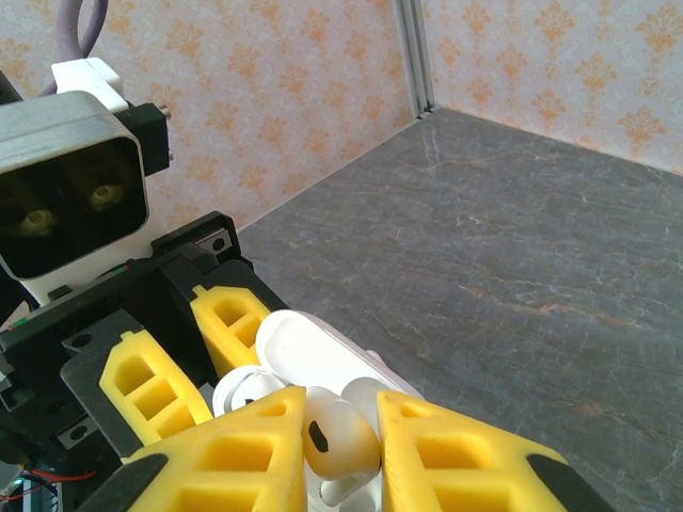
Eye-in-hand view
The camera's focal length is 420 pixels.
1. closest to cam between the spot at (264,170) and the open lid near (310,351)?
Going with the open lid near (310,351).
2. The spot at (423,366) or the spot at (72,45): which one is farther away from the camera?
The spot at (423,366) is further.
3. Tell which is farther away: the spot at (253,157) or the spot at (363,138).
That would be the spot at (363,138).
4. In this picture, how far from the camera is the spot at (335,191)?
That's 72.2 cm.
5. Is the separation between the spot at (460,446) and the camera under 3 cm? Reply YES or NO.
NO.
